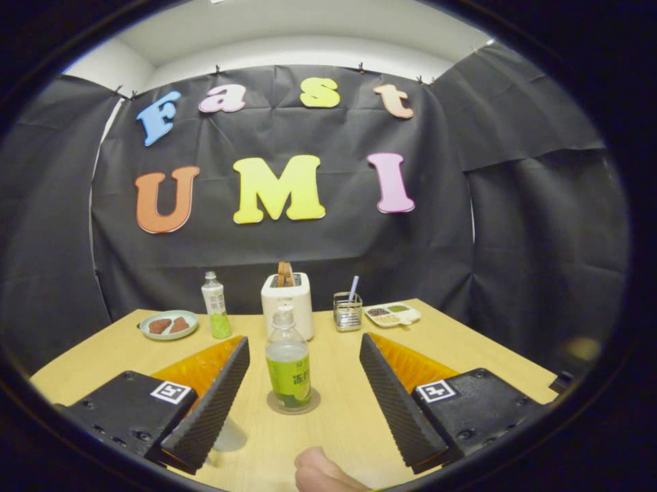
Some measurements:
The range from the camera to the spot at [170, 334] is 44.4 cm.
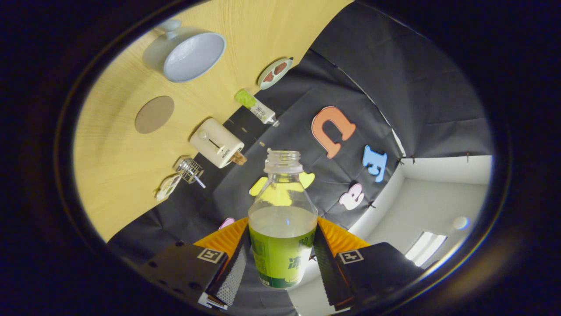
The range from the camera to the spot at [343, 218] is 102.6 cm.
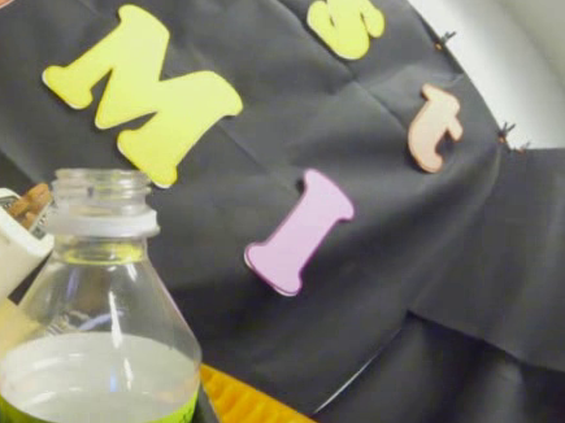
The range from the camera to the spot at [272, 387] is 93.8 cm.
